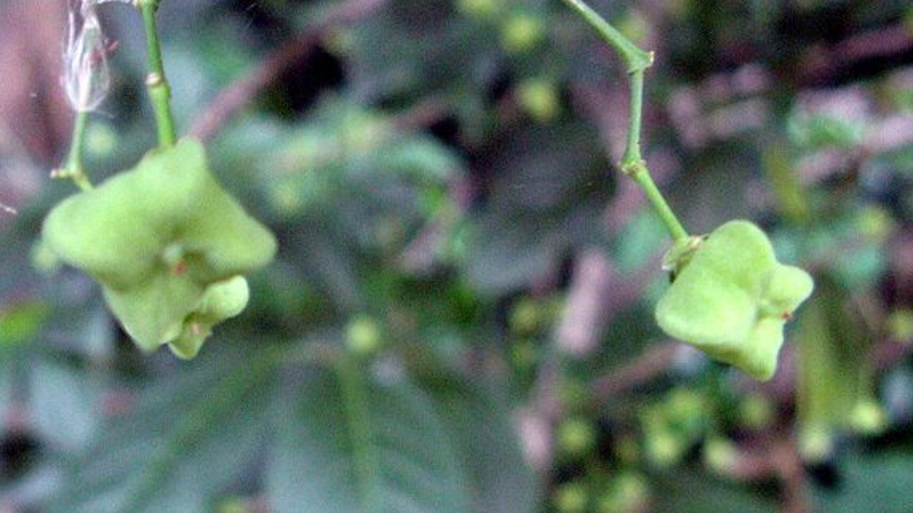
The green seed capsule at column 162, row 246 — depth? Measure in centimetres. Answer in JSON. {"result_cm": 9.7}
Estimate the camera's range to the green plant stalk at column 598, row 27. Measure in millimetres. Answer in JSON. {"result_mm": 102}
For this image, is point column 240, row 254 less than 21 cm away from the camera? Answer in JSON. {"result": true}
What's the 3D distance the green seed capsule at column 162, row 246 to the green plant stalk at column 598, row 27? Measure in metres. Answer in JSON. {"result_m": 0.027}
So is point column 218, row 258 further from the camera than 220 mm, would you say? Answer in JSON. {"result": false}
